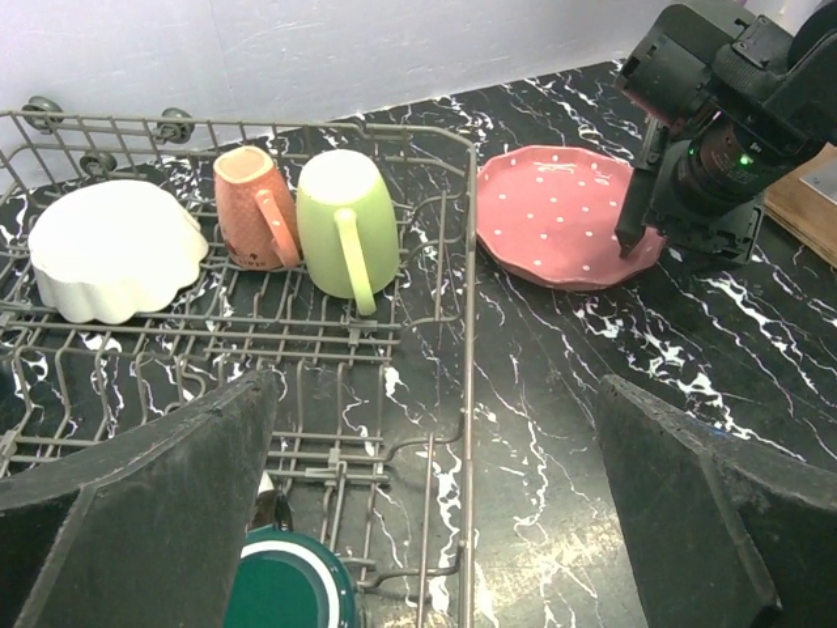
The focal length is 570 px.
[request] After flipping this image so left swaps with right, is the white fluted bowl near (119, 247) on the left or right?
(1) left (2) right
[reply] 2
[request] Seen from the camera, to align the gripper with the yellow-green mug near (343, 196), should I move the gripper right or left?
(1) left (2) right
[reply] 1
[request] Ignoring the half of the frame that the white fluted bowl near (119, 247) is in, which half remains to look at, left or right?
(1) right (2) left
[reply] 1
